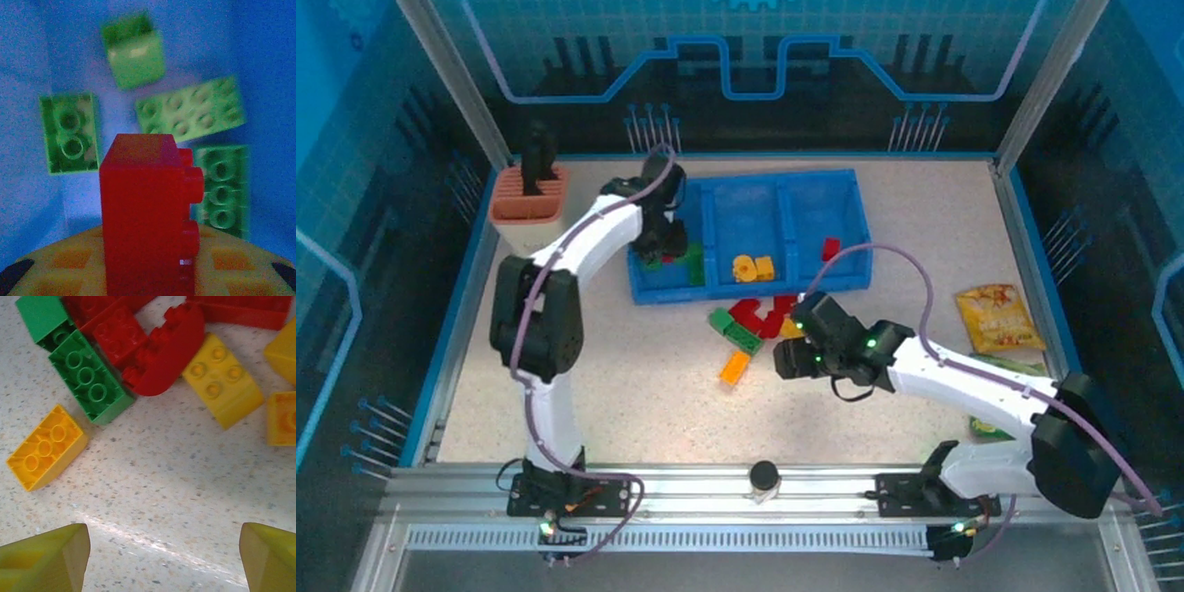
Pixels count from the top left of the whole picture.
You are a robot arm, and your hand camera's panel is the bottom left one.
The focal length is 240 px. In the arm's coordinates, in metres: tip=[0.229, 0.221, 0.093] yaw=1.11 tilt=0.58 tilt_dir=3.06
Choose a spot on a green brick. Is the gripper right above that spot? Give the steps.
Green brick: pixel (91, 376)
Where the gripper would land: (190, 503)
Error right in the image ≈ -0.070 m
Error up in the image ≈ 0.094 m
Image right, in the arm's axes = (cos(yaw), sin(yaw)) = (cos(1.11), sin(1.11)) = (0.445, 0.896)
Image up, in the arm's axes = (-sin(yaw), cos(yaw)) = (-0.896, 0.445)
Move = error right * image right + error up * image up = -0.070 * (0.445, 0.896) + 0.094 * (-0.896, 0.445) = (-0.115, -0.021) m
New position = tip + move = (0.229, 0.221) + (-0.115, -0.021) = (0.114, 0.200) m
Distance to move = sqrt((-0.115)^2 + (-0.021)^2) = 0.117 m
Lined up (within 0.02 m)? 0.117 >= 0.02, so no
